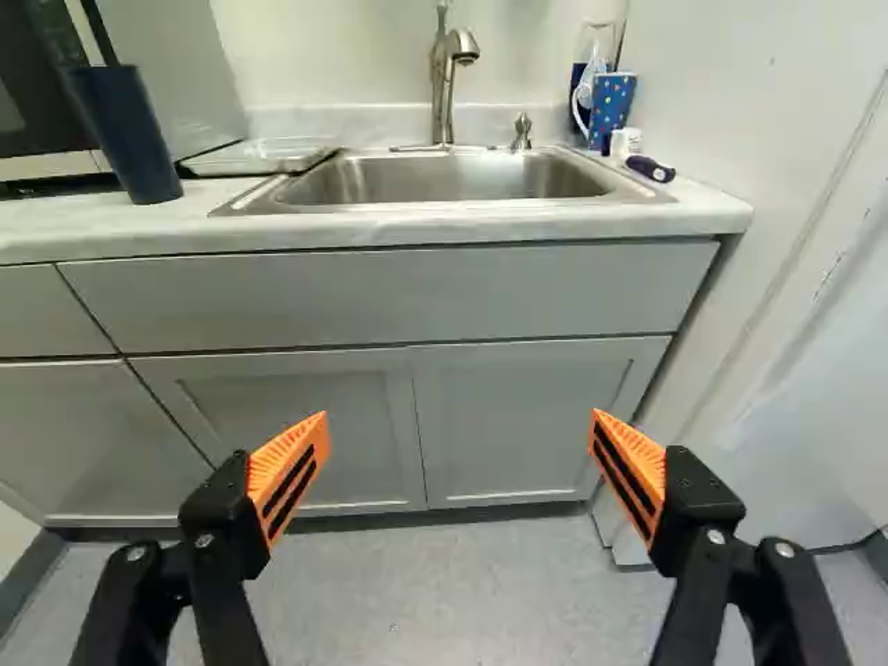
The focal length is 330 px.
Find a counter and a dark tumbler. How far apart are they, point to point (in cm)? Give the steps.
Counter: at (416, 226), depth ~ 40.6 cm
Dark tumbler: at (129, 138), depth ~ 40.6 cm
Gap in the image plane ~ 38.8 cm
Depth gap = 40.6 - 40.6 = 0.0 cm
Straight-line distance = sqrt(gap in the image plane**2 + depth gap**2) = sqrt(38.8**2 + 0.0**2) = 38.8 cm
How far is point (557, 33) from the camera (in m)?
0.725
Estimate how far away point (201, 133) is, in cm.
61.4
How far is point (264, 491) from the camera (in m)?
0.121
